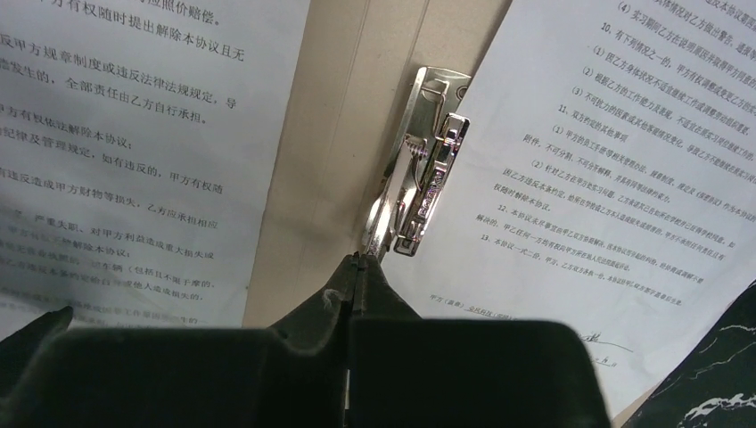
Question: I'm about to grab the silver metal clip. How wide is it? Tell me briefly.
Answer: Approximately 26 mm.

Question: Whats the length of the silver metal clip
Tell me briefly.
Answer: 79 mm.

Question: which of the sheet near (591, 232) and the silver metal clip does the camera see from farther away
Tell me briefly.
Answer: The sheet, by depth.

